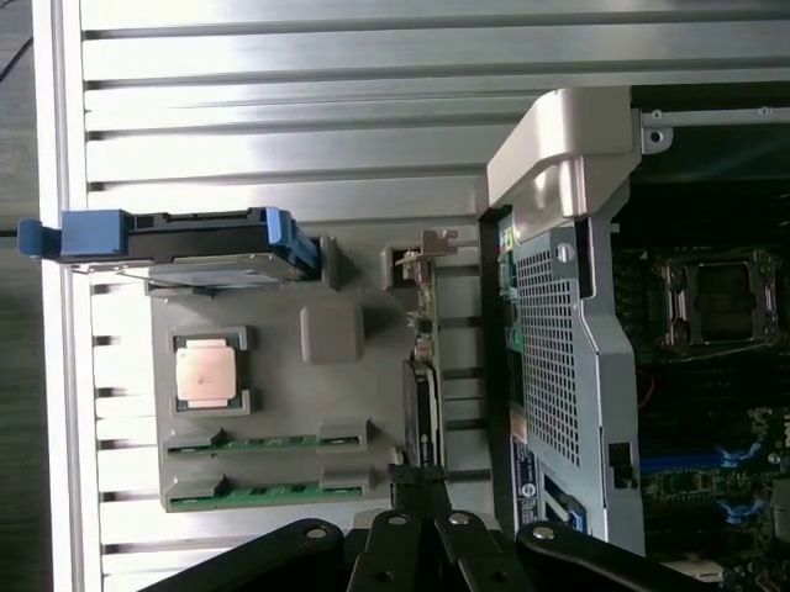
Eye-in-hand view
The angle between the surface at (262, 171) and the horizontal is 0°.
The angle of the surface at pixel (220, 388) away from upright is 89°.
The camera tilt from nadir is 3°.
